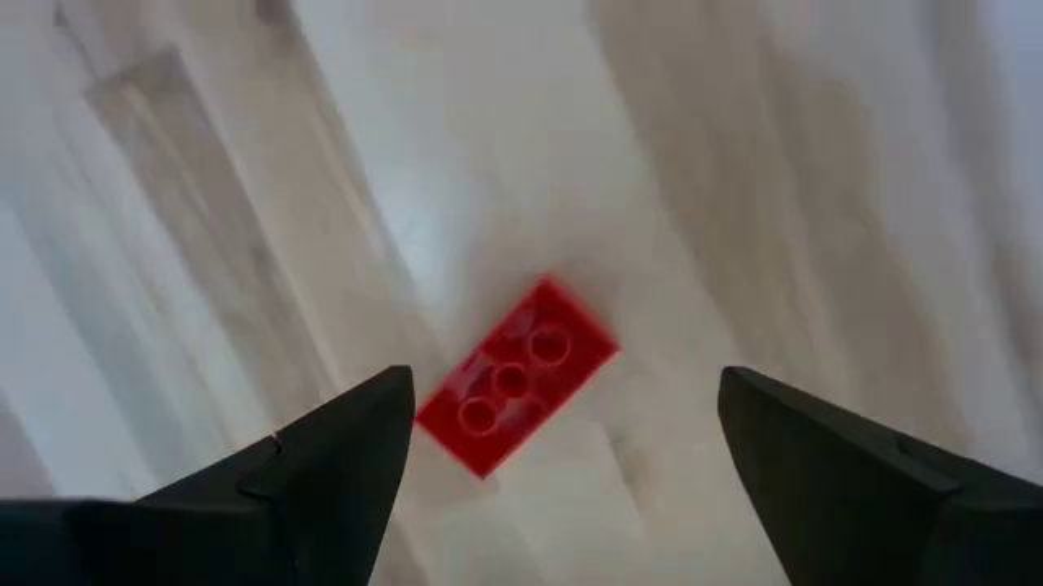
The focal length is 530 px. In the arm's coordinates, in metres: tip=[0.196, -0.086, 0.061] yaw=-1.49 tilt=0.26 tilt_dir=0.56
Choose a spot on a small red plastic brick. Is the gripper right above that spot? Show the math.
Small red plastic brick: at (514, 375)
Spot straight below the gripper: (579, 339)
Offset right in the picture ~ -0.020 m
Offset up in the picture ~ -0.012 m
Picture right, in the arm's axes = (cos(yaw), sin(yaw)) = (cos(-1.49), sin(-1.49)) = (0.081, -0.997)
Picture up, in the arm's axes = (-sin(yaw), cos(yaw)) = (0.997, 0.081)
Move = offset right * picture right + offset up * picture up = -0.020 * (0.081, -0.997) + (-0.012) * (0.997, 0.081) = (-0.014, 0.019) m
Target = tip + move = (0.196, -0.086) + (-0.014, 0.019) = (0.182, -0.067) m
Length of the move = sqrt((-0.014)**2 + 0.019**2) = 0.024 m
Lined up (within 0.02 m)? 0.024 >= 0.02, so no
